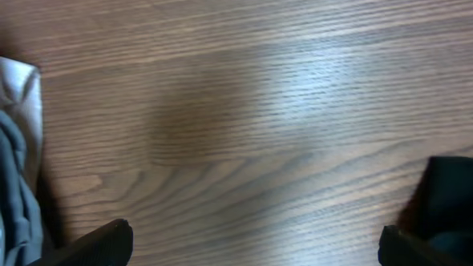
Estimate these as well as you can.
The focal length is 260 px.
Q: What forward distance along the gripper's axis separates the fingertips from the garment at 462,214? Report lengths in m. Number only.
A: 0.097
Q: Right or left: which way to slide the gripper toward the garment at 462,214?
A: right
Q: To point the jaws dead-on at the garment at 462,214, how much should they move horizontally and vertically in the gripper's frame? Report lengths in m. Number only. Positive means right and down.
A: (0.172, 0.077)
